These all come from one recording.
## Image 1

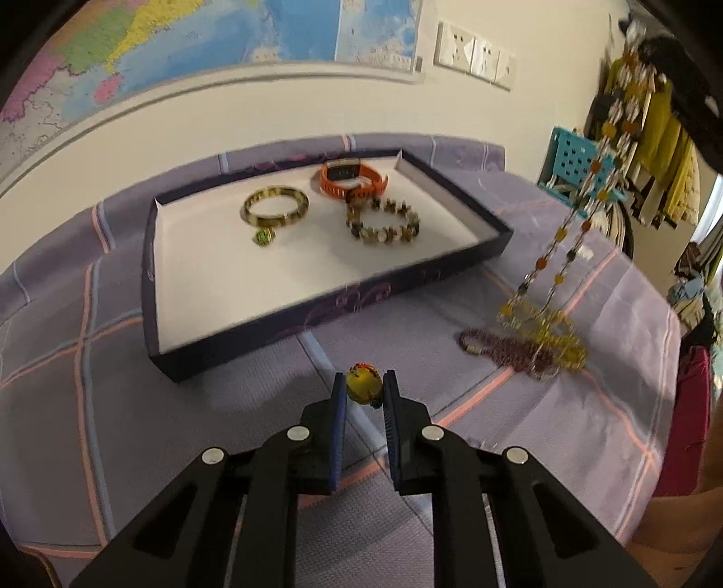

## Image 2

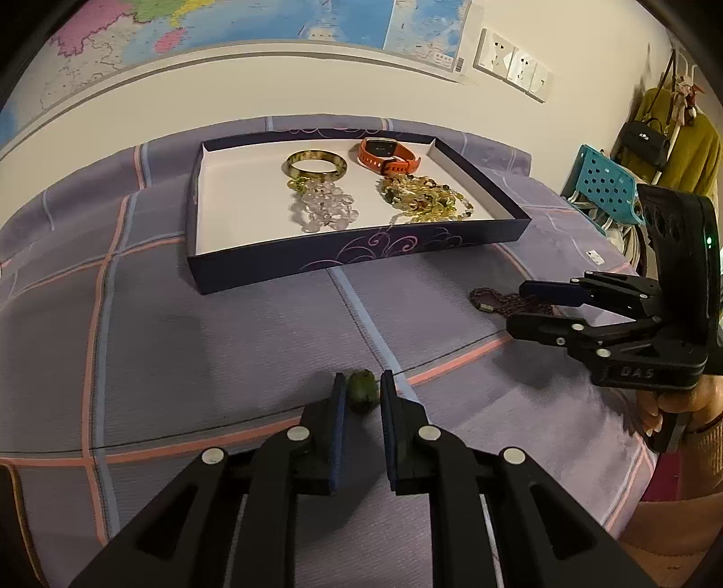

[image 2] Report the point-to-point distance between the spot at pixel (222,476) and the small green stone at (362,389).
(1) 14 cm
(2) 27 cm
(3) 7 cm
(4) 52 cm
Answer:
(3)
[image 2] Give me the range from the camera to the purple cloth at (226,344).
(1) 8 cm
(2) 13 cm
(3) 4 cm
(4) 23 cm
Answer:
(2)
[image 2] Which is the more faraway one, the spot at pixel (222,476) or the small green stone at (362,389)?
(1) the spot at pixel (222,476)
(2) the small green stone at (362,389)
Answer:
(2)
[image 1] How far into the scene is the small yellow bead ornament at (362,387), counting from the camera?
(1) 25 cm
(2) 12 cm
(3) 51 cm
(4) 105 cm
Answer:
(2)
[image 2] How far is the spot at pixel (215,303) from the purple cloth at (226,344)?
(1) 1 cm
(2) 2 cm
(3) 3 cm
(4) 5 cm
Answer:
(3)
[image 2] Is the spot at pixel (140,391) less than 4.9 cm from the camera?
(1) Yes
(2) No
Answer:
(2)
